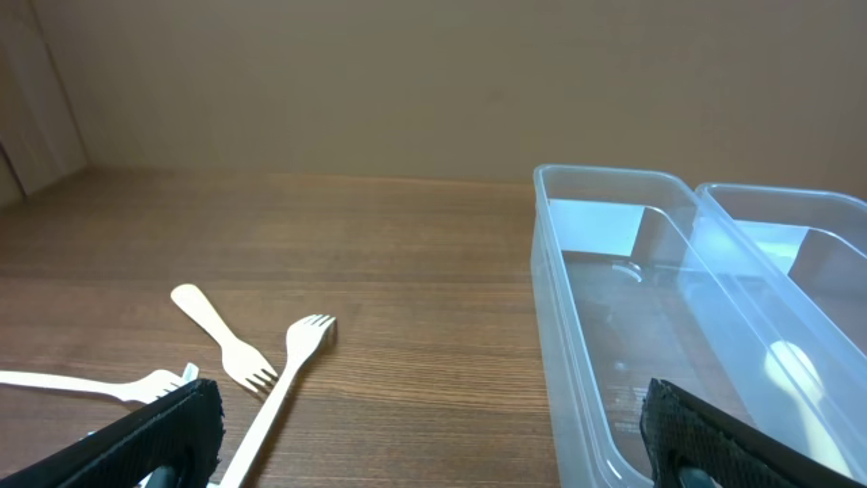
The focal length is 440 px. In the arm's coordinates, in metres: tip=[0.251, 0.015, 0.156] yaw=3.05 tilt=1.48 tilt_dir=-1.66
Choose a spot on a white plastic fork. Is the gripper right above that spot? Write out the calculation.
White plastic fork: pixel (305, 332)
Where the gripper would land: below the image
Error right in the image ≈ -0.093 m
Error up in the image ≈ 0.186 m
Image right, in the arm's axes = (cos(yaw), sin(yaw)) = (cos(3.05), sin(3.05)) = (-0.996, 0.091)
Image up, in the arm's axes = (-sin(yaw), cos(yaw)) = (-0.091, -0.996)
Move = error right * image right + error up * image up = -0.093 * (-0.996, 0.091) + 0.186 * (-0.091, -0.996) = (0.076, -0.194) m
New position = tip + move = (0.251, 0.015) + (0.076, -0.194) = (0.327, -0.179) m
Length of the move = sqrt(0.076^2 + (-0.194)^2) = 0.208 m
Lined up (within 0.02 m)? 0.208 >= 0.02, so no
